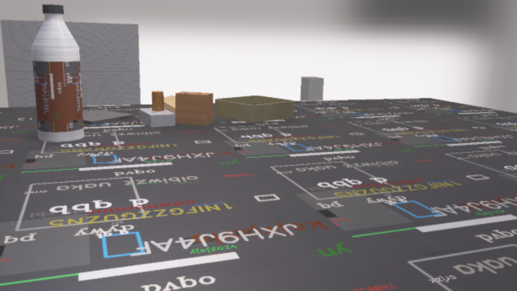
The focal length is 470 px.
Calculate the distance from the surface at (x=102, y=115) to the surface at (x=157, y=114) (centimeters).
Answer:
14.9
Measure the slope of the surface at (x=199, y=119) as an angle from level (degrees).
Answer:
90
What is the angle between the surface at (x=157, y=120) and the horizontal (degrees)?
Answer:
90
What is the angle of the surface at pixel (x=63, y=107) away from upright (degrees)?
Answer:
0
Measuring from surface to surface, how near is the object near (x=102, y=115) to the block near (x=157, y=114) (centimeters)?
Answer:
2.8
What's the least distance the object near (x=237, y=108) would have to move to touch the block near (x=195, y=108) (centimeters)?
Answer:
5.7
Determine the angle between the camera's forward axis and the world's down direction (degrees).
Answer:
77
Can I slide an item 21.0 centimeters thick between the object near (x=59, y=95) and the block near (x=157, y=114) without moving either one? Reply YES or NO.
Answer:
NO
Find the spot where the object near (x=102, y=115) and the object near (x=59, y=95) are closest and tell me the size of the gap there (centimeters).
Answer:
8.4
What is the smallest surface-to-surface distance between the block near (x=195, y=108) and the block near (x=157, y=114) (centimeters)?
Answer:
0.9
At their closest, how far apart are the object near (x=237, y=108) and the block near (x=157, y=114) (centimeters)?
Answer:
12.0
